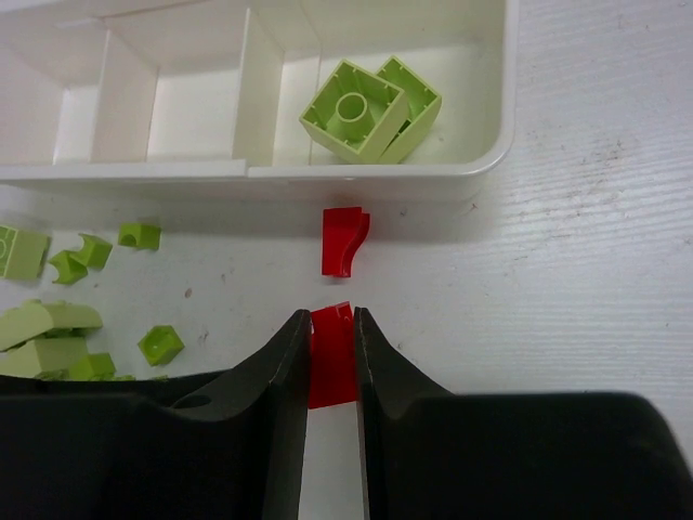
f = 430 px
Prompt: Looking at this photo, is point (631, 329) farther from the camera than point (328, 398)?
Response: yes

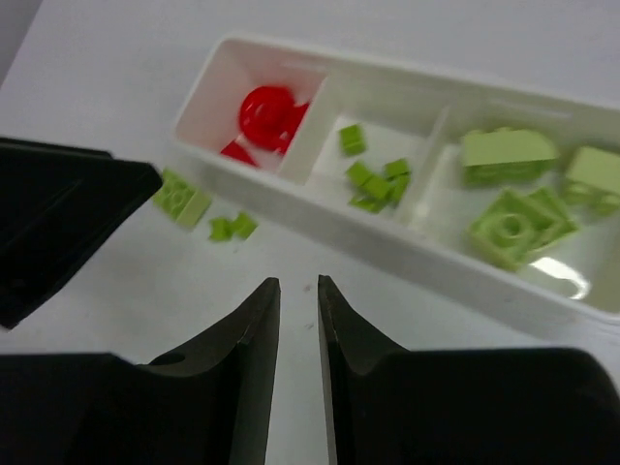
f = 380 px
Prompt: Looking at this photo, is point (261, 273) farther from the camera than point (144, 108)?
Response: no

